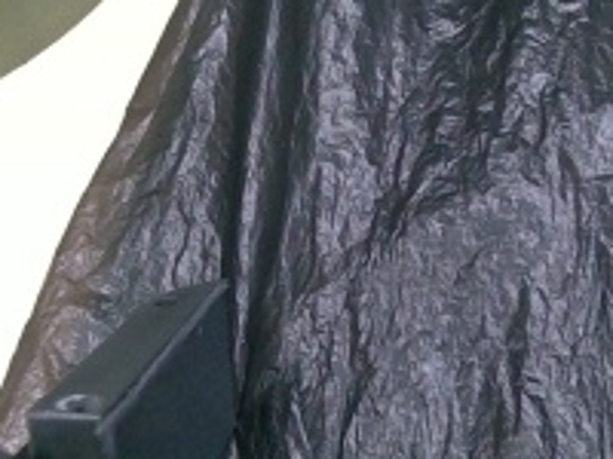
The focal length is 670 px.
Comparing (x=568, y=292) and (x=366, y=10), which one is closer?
(x=568, y=292)

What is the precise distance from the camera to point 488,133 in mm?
115

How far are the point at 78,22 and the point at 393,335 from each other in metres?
0.091

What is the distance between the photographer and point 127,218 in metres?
0.108

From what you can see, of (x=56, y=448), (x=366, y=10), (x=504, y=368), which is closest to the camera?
(x=56, y=448)

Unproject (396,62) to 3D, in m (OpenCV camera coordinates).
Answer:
(0.018, -0.032, 0.127)

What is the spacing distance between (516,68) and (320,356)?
6.6cm

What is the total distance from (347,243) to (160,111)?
4.1 cm

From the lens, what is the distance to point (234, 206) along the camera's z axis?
0.111 m

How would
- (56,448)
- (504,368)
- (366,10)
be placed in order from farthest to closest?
(366,10) → (504,368) → (56,448)

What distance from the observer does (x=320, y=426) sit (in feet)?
0.307

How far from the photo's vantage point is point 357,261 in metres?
0.104

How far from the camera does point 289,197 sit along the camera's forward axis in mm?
112

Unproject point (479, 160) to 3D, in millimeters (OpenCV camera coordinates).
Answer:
(30, -12, 112)

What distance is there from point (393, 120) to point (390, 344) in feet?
0.141

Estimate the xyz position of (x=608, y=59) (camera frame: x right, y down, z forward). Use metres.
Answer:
(0.057, -0.032, 0.121)

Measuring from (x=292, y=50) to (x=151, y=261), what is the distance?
52 millimetres

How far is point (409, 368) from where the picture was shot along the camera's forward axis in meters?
0.095

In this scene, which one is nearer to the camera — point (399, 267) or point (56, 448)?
point (56, 448)

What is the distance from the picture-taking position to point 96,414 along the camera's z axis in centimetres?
6.4

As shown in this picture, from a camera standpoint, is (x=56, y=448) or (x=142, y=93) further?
(x=142, y=93)

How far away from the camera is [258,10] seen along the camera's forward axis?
13.6cm

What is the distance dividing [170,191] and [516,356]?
0.060 m
